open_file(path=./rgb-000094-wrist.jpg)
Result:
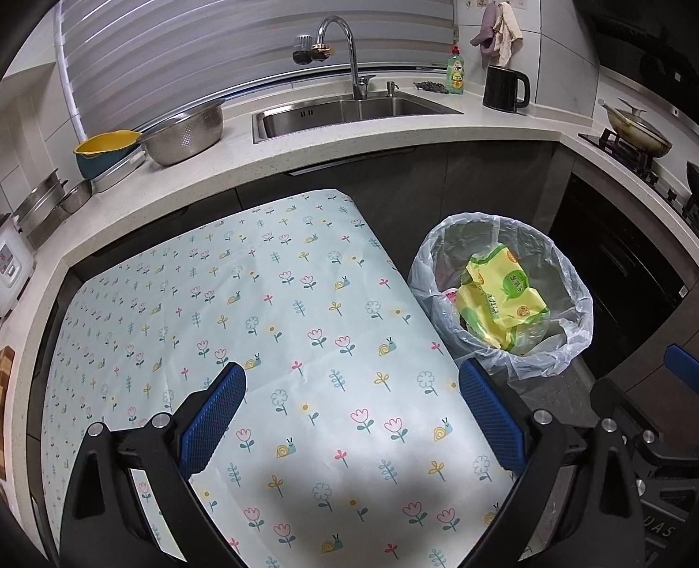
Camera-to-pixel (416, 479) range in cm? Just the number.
17.7

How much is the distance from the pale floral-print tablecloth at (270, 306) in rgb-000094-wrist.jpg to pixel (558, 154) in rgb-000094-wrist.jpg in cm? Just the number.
103.7

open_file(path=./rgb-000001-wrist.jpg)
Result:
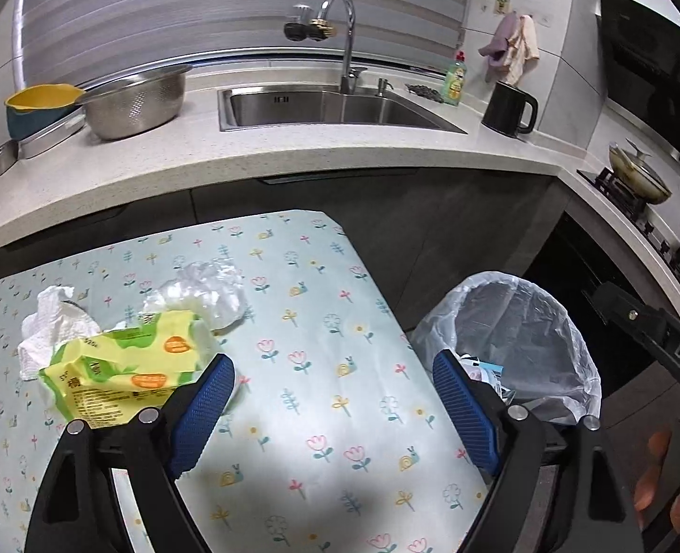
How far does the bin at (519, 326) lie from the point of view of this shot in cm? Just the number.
39.2

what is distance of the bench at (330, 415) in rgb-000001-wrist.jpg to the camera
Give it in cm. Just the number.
21.8

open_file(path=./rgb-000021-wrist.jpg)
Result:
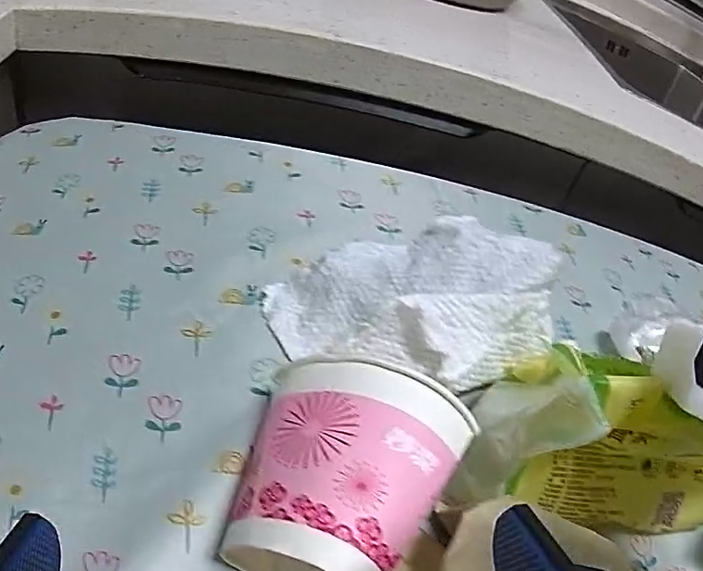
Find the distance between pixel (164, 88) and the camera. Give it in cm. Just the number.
42.3

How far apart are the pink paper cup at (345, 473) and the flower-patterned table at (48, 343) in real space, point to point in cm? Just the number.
16.4

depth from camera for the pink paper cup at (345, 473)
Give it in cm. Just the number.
18.7

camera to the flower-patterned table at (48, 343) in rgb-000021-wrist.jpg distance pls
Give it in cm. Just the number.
25.1

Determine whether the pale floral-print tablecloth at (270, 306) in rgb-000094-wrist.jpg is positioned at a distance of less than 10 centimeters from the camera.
No

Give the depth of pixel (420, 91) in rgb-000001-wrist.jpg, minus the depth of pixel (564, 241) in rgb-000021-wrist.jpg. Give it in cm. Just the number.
47.0

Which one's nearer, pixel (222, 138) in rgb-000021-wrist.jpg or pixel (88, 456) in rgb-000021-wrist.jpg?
pixel (88, 456) in rgb-000021-wrist.jpg

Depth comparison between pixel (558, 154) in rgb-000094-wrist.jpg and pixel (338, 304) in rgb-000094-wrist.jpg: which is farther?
pixel (558, 154) in rgb-000094-wrist.jpg

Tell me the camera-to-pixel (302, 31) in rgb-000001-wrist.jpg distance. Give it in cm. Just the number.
48.2

